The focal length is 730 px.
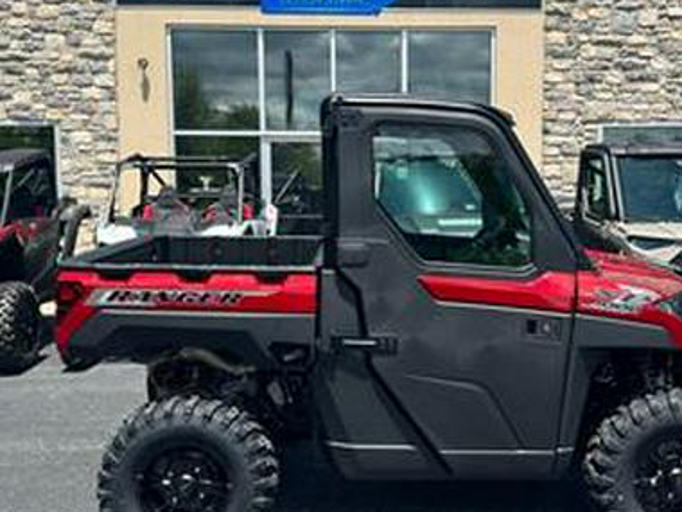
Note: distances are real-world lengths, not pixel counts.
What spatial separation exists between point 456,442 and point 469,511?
30.1 inches

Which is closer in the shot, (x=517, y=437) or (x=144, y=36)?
(x=517, y=437)

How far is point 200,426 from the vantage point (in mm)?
3544

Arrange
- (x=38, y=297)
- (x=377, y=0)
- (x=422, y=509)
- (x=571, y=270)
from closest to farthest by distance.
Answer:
(x=571, y=270)
(x=422, y=509)
(x=38, y=297)
(x=377, y=0)

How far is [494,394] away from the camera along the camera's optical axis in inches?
135

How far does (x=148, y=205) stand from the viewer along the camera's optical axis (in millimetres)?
8939

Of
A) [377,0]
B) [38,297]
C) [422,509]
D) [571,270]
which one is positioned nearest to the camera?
[571,270]

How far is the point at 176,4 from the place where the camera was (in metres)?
10.8

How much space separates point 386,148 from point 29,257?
569 centimetres

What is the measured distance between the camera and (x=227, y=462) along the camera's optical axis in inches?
140

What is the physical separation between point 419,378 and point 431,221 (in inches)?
29.8

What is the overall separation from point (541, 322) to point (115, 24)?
9.36 metres

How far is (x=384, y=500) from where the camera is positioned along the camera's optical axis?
4.20 metres

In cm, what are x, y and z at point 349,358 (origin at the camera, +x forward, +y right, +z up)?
(346, 4, -47)

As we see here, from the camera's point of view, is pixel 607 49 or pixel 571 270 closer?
pixel 571 270

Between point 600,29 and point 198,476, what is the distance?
9513 millimetres

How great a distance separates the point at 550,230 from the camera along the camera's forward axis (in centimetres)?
335

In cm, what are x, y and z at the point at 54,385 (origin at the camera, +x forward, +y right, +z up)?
(662, -243, -109)

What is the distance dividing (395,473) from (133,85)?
889cm

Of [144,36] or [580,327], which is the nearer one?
[580,327]

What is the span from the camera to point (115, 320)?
3641mm

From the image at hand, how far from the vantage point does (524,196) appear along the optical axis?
10.9 feet

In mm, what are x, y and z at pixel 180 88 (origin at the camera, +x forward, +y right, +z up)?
(11085, -2382, 2502)
